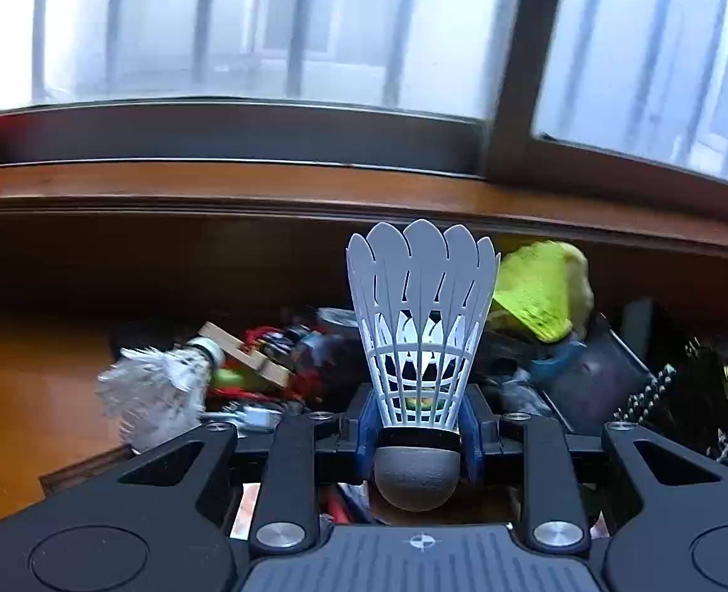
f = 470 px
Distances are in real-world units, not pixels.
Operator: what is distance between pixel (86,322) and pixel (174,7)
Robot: 36.5 cm.
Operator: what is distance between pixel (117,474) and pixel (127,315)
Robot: 31.8 cm.
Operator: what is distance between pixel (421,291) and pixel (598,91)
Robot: 56.7 cm.
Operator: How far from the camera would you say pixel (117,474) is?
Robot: 7.3 cm.
